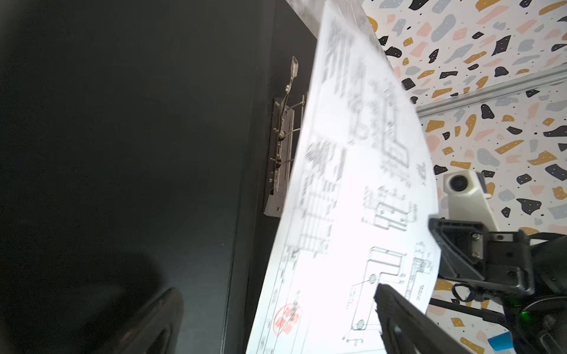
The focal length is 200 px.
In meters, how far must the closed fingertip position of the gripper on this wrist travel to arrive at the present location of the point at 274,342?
0.057

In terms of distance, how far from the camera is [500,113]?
1.949ft

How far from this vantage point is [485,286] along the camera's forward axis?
0.228 m

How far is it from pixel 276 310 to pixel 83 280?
0.330ft

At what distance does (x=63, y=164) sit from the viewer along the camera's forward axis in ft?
0.262

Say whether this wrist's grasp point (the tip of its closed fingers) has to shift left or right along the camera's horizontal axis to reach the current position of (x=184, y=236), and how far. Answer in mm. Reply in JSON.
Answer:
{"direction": "left", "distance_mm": 53}

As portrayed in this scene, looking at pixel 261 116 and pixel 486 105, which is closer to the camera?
pixel 261 116

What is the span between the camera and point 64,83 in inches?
3.19

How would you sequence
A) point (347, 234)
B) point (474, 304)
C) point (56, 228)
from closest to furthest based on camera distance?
point (56, 228) < point (347, 234) < point (474, 304)

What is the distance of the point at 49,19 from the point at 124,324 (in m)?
0.125

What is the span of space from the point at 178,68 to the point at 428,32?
581 mm

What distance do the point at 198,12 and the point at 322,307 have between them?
0.202m

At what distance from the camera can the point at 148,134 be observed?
102mm

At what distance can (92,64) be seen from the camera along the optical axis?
0.287 feet

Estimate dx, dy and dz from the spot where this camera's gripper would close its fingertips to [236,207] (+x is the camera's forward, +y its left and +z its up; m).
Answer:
(0.045, 0.029, 0.037)

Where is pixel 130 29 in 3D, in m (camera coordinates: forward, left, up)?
(0.098, 0.074, 0.073)

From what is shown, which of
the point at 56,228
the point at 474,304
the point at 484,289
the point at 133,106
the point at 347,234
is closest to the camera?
the point at 56,228

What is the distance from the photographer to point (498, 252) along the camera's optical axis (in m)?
0.226

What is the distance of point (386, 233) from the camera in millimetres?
173

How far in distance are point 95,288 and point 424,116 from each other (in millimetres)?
917

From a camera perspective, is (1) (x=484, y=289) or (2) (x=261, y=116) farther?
(1) (x=484, y=289)

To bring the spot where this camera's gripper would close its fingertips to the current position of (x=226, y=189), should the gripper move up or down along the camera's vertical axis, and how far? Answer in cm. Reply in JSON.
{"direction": "up", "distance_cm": 4.9}

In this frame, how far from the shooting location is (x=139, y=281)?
3.78 inches

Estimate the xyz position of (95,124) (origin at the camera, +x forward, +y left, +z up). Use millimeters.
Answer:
(87, 81, 26)

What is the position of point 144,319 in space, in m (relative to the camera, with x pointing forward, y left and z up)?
(0.071, 0.048, -0.045)

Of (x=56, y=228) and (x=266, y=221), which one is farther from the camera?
(x=266, y=221)

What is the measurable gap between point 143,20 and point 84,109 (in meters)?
0.054
